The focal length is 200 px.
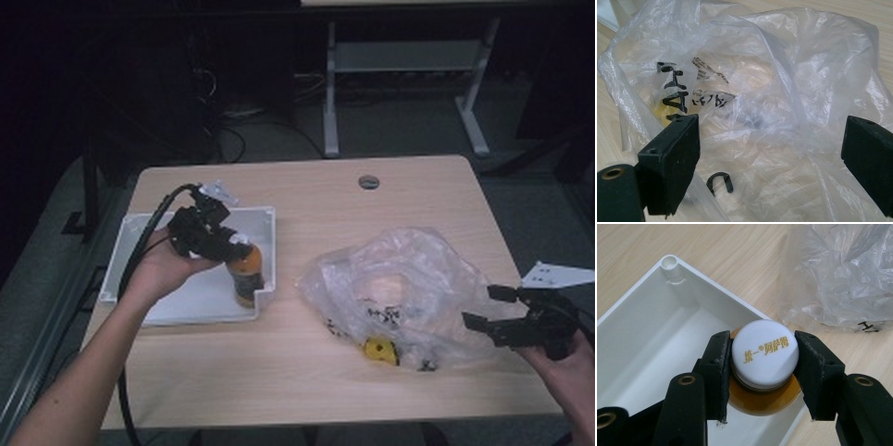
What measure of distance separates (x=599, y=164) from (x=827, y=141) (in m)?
0.241

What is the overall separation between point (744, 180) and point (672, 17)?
0.214m

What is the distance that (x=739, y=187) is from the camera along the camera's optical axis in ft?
0.604

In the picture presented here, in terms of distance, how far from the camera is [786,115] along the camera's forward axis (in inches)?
8.38

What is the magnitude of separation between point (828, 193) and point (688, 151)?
132 millimetres

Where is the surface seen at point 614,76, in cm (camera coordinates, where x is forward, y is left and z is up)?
(18.8, 12.0, 3.2)

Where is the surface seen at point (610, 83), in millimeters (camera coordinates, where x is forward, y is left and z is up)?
(188, 124, 25)

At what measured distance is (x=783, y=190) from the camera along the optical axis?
0.177 m

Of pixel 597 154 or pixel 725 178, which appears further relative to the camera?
pixel 597 154

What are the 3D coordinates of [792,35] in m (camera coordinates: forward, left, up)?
(0.250, -0.060, 0.095)

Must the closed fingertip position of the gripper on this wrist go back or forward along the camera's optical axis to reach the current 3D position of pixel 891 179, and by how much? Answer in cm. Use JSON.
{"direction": "back", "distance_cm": 4.6}

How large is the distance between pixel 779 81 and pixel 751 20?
0.328 feet

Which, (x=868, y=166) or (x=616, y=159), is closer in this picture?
(x=868, y=166)

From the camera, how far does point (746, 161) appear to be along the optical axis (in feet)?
0.646

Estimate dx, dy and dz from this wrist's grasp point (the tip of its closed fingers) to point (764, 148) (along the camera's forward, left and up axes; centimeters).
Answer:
(8.7, -0.7, -3.1)

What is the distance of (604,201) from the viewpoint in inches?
2.00

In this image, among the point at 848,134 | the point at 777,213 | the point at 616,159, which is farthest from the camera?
the point at 616,159

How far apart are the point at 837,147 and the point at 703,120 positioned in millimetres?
141

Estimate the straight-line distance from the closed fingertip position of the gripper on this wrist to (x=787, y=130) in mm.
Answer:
96

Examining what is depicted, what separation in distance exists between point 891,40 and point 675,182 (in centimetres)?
33.1

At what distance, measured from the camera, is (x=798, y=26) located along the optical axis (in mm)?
251

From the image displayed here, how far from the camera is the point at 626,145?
0.761 ft

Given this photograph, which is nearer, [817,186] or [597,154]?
[817,186]

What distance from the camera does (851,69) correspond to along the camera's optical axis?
185 mm

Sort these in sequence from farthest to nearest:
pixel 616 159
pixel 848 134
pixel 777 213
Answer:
pixel 616 159
pixel 777 213
pixel 848 134

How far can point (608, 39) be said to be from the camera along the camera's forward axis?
37.7 centimetres

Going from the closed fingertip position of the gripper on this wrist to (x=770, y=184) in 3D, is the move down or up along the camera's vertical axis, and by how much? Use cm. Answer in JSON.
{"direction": "down", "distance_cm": 6.0}
